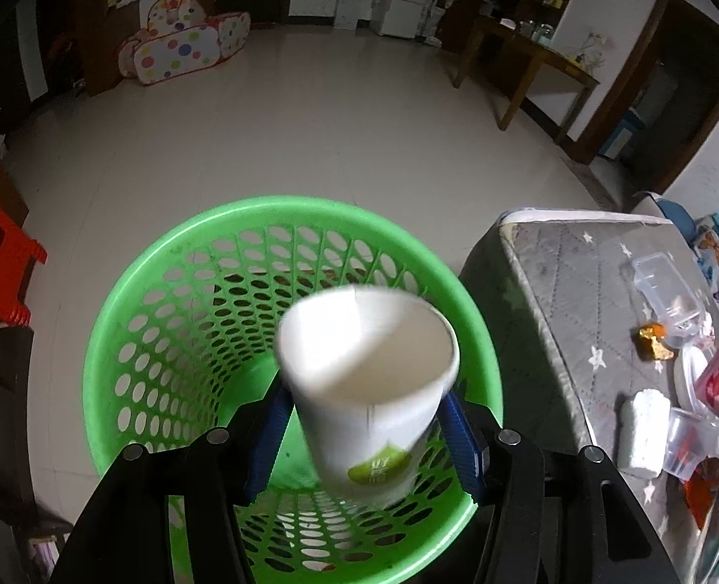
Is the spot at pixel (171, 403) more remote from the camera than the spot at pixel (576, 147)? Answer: no
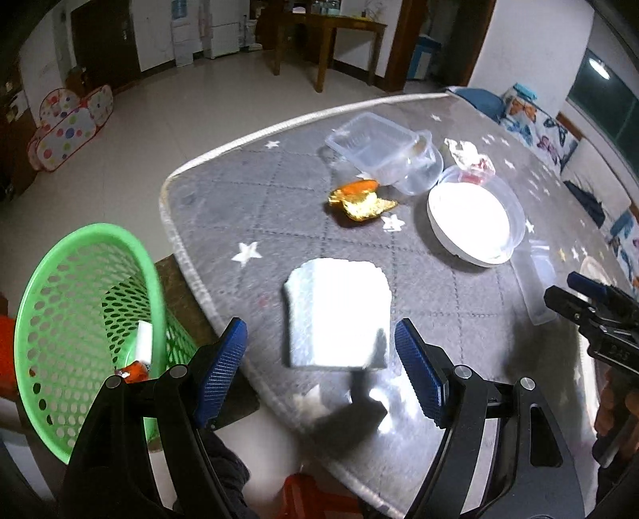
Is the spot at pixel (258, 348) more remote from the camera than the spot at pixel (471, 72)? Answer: no
